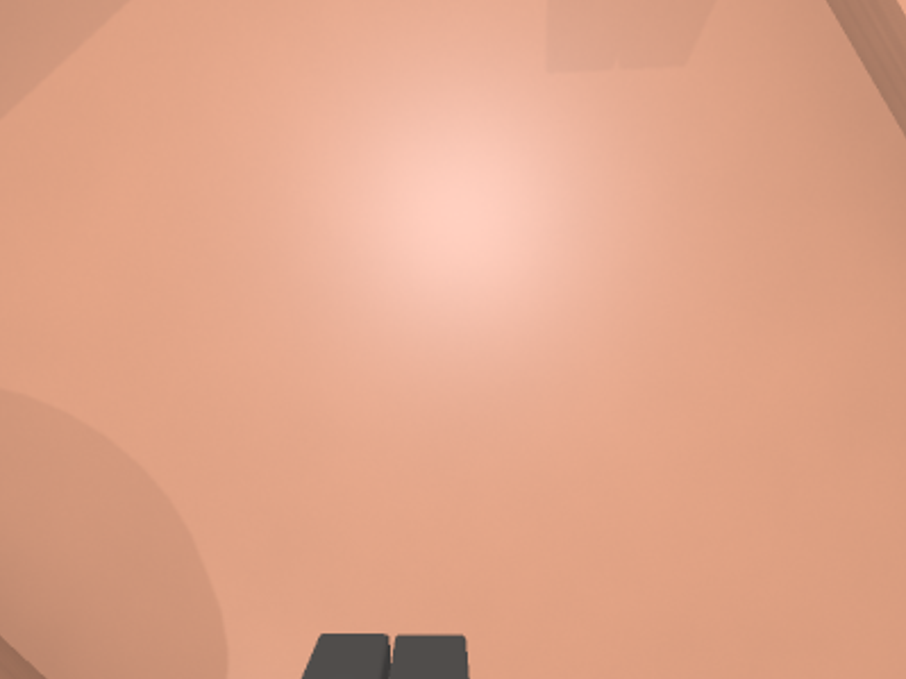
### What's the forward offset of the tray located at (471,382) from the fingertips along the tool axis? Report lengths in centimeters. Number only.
4.5

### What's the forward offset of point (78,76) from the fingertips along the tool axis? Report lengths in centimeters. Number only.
4.2

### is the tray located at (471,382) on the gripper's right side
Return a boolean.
True

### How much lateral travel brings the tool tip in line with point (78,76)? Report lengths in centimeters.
left by 5.1

